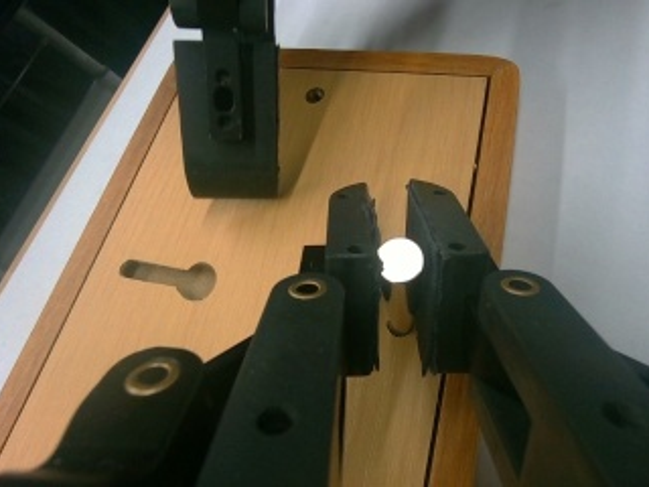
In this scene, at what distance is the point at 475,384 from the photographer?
0.076 m

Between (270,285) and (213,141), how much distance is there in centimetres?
3.7

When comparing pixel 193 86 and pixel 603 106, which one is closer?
pixel 193 86

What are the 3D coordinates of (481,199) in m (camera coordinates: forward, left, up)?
(0.108, -0.040, 0.011)

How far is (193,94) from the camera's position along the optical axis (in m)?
0.103

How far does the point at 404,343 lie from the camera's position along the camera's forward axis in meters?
0.094

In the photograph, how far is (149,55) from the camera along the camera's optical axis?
418 mm

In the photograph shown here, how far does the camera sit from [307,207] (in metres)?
0.116

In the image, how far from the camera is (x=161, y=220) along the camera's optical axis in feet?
0.406

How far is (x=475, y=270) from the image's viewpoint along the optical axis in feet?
0.251

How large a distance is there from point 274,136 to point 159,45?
0.370m

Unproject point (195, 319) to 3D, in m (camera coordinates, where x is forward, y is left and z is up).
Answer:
(0.107, 0.030, -0.018)

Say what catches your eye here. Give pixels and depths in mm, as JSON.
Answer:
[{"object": "board", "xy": [388, 132], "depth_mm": 126}, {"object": "small white ball-headed pin", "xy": [398, 262], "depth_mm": 87}]

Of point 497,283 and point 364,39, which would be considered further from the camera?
point 364,39

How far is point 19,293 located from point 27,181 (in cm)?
142.3

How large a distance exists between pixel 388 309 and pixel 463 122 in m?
0.062

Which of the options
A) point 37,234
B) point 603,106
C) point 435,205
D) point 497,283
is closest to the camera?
point 497,283

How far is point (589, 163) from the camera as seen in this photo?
0.394ft
